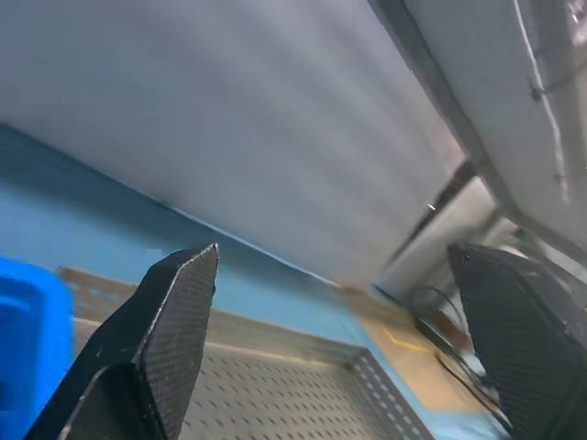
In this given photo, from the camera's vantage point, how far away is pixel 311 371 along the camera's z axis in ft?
1.380

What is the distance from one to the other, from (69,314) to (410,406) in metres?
0.397

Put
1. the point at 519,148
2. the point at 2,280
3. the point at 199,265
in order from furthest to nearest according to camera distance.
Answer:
the point at 519,148 > the point at 2,280 > the point at 199,265

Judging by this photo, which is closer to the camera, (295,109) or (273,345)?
(273,345)

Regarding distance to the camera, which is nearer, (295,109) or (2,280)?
(2,280)

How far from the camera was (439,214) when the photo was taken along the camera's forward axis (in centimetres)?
97.5

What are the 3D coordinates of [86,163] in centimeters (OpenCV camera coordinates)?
(-26.5, -7.7, 45.7)

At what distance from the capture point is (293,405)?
0.346m

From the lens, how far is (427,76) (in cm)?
61.8

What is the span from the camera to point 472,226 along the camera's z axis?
1054 mm

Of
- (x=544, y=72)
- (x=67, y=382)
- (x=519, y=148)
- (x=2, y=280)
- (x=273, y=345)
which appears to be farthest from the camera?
(x=519, y=148)

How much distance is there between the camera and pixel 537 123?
22.52 inches

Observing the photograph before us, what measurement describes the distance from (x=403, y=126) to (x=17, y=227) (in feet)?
1.937

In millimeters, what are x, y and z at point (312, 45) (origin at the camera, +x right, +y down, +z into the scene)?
(26, -250, 501)

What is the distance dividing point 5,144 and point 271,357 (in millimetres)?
367

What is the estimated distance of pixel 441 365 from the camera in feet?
2.766

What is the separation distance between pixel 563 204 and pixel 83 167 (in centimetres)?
90.2

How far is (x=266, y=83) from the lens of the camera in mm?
500

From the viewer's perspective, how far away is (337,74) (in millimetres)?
540

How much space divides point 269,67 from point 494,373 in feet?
1.588

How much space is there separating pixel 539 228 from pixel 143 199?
98.2cm

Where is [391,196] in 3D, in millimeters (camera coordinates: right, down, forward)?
(203, -56, 752)

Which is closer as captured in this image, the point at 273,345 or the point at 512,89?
the point at 273,345
